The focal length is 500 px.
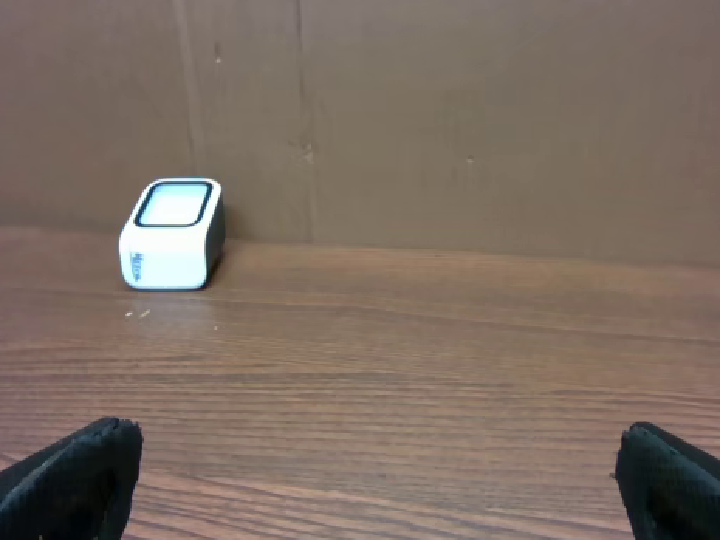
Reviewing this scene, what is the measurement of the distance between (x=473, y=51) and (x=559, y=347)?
0.317 meters

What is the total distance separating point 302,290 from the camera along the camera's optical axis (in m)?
0.543

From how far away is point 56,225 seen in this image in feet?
2.364

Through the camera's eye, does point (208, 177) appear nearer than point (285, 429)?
No

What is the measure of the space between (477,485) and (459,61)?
0.421 metres

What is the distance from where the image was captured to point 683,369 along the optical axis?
16.00 inches

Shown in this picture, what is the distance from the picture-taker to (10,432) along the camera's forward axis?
35.9 centimetres

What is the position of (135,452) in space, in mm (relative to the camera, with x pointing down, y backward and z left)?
(36, -100, 44)

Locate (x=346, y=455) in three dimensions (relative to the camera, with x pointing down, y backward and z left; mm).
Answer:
(123, -334, 9)

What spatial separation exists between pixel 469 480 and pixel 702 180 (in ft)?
1.470

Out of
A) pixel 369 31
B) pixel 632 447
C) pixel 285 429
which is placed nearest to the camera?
pixel 632 447

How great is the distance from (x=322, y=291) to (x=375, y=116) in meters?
0.209

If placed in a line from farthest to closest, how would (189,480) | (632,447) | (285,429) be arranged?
(285,429) > (189,480) > (632,447)

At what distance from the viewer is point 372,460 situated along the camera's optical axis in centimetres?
33.0

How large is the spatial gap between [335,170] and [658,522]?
0.558 m

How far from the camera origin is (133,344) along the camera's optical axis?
1.489 feet

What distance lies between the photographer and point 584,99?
52.4 centimetres

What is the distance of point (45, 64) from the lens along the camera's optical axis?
61.9 cm

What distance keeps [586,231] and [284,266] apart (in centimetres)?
36.1

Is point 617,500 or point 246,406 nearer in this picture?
point 617,500

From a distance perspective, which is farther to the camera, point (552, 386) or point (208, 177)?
point (208, 177)

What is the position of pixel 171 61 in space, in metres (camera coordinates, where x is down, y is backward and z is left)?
(-0.242, -0.587, 0.218)

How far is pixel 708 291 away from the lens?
0.526 metres
